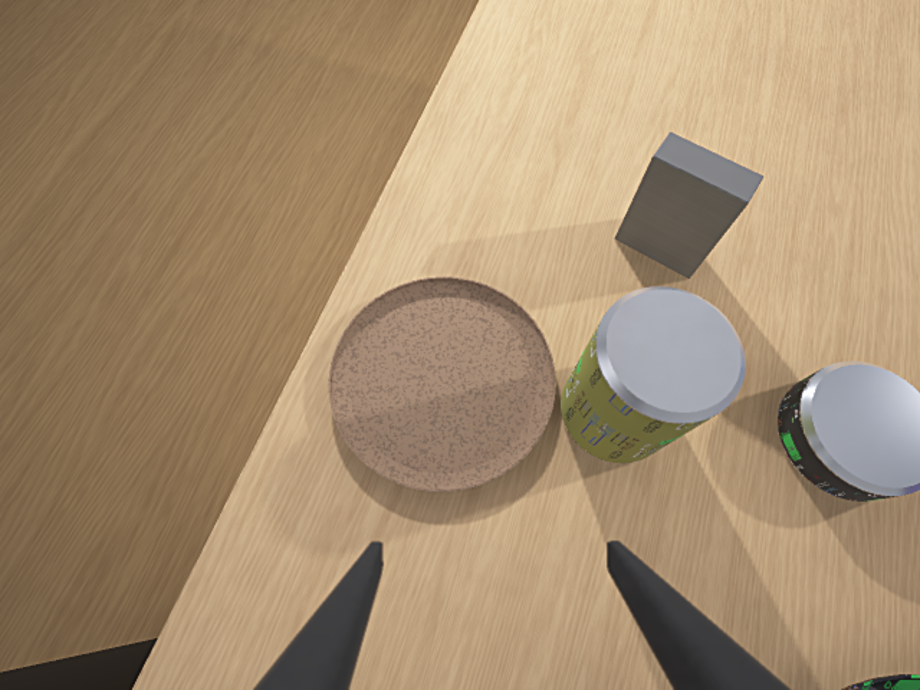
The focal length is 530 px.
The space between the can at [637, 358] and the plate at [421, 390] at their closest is 5 mm.
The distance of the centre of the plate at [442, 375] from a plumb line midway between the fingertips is 121 mm.
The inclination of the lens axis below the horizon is 67 degrees.
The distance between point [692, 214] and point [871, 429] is 170 mm.
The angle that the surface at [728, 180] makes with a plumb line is 90 degrees.
